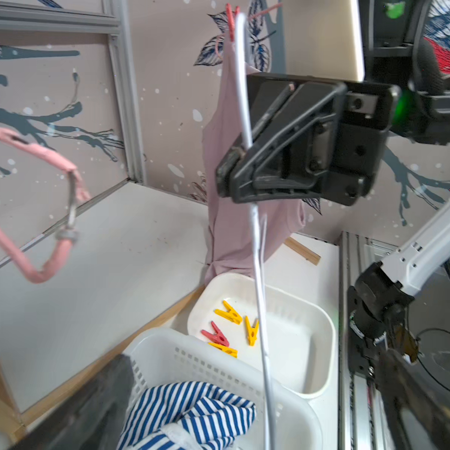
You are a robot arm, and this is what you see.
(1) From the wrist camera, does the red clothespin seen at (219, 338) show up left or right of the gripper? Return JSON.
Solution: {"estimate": "left"}
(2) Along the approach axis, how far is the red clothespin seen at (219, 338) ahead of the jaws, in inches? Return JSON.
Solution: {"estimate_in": 10.1}
